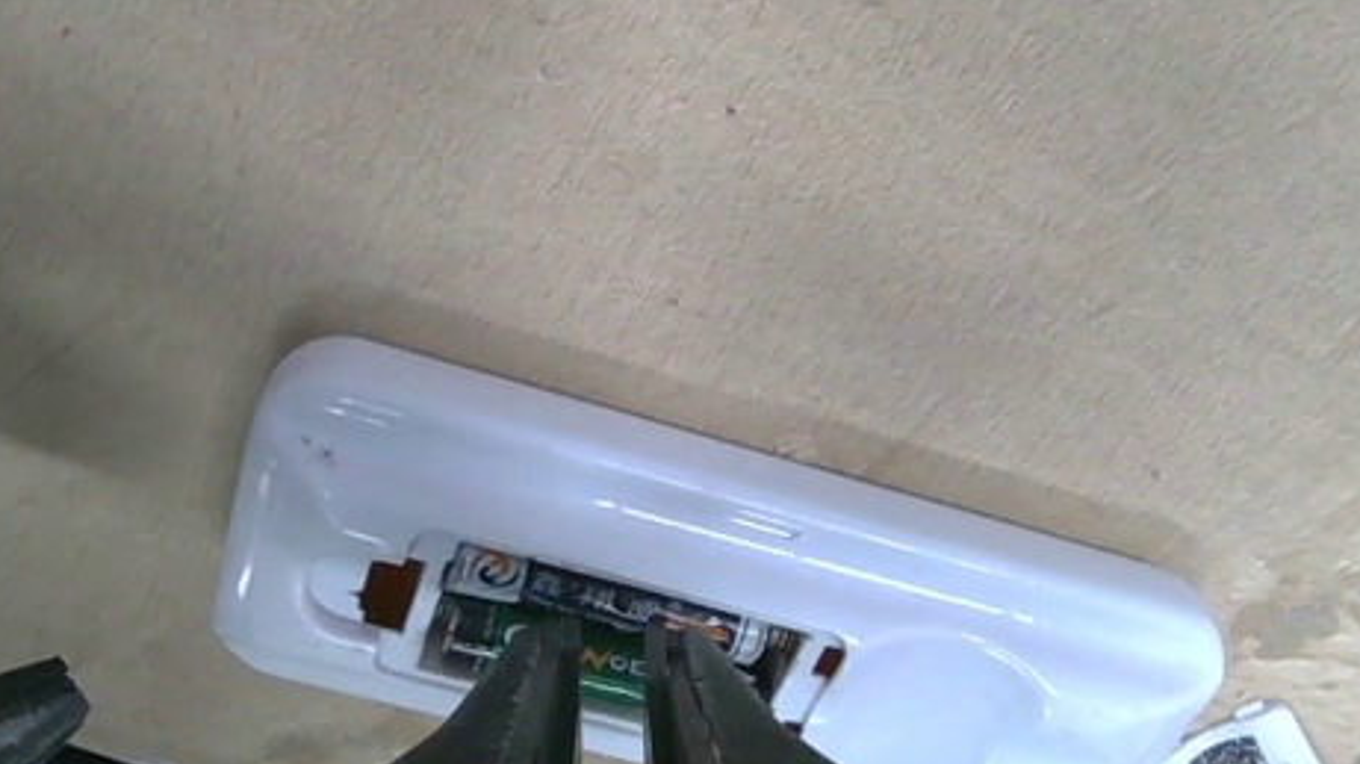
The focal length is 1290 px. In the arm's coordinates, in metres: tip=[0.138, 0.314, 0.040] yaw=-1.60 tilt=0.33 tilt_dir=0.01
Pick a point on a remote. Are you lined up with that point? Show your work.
Remote: pixel (538, 467)
Going straight down, the gripper lands at: (616, 585)
Offset right in the picture ≈ -0.008 m
Offset up in the picture ≈ 0.017 m
Picture right, in the arm's axes = (cos(yaw), sin(yaw)) = (cos(-1.60), sin(-1.60)) = (-0.029, -1.000)
Picture up, in the arm's axes = (-sin(yaw), cos(yaw)) = (1.000, -0.029)
Move = offset right × picture right + offset up × picture up = -0.008 × (-0.029, -1.000) + 0.017 × (1.000, -0.029) = (0.017, 0.008) m
New position = tip + move = (0.138, 0.314) + (0.017, 0.008) = (0.155, 0.322) m
Length of the move = √(0.017² + 0.008²) = 0.019 m
Lined up (within 0.02 m)? 0.019 < 0.02, so yes
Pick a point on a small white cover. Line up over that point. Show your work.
Small white cover: pixel (1246, 762)
Going straight down, the gripper lands at: (616, 585)
Offset right in the picture ≈ 0.098 m
Offset up in the picture ≈ -0.048 m
Picture right, in the arm's axes = (cos(yaw), sin(yaw)) = (cos(-1.60), sin(-1.60)) = (-0.029, -1.000)
Picture up, in the arm's axes = (-sin(yaw), cos(yaw)) = (1.000, -0.029)
Move = offset right × picture right + offset up × picture up = 0.098 × (-0.029, -1.000) + (-0.048) × (1.000, -0.029) = (-0.051, -0.097) m
New position = tip + move = (0.138, 0.314) + (-0.051, -0.097) = (0.087, 0.217) m
Length of the move = √((-0.051)² + (-0.097)²) = 0.110 m
Lined up to begin with (within 0.02 m)? 0.110 ≥ 0.02, so no
